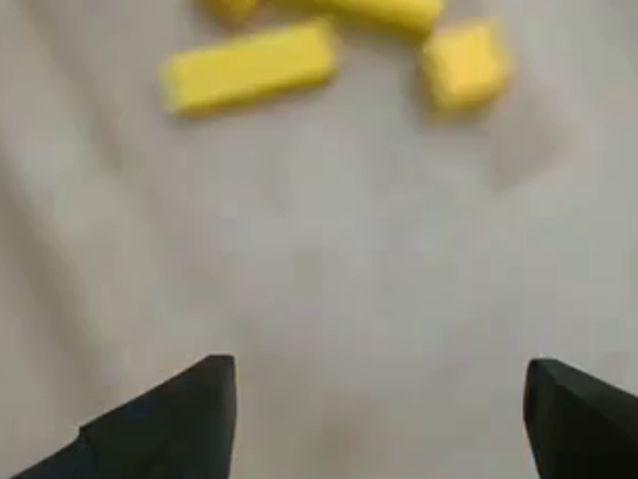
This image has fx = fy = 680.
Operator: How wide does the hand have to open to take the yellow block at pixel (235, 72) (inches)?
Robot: 1.1 inches
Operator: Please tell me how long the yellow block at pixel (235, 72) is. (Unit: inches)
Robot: 3.0 inches
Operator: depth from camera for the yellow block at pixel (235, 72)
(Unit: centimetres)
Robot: 30.2 centimetres
